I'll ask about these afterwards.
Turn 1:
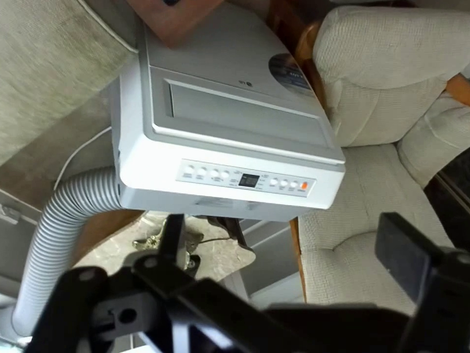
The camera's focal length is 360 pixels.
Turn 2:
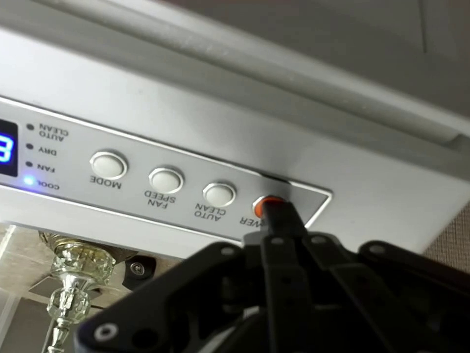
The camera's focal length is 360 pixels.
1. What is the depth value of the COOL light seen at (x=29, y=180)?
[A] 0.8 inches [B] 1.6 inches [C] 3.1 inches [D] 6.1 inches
[D]
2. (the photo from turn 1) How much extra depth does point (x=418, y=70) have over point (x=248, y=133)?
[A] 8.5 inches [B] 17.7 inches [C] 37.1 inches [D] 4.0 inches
[B]
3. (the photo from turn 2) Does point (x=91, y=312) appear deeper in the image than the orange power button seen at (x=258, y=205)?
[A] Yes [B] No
[A]
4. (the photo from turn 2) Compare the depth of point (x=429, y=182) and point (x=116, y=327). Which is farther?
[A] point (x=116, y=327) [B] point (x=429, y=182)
[B]
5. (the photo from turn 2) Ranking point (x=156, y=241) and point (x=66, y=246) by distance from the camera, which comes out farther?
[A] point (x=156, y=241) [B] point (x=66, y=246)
[B]
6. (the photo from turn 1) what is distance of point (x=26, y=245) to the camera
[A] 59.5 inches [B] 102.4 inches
[A]
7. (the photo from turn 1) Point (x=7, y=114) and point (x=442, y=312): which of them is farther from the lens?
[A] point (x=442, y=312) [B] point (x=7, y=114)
[B]
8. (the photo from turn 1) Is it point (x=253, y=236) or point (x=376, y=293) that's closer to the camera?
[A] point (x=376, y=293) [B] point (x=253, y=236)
[A]
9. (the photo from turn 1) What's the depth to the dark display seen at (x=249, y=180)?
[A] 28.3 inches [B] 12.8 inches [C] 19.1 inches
[A]
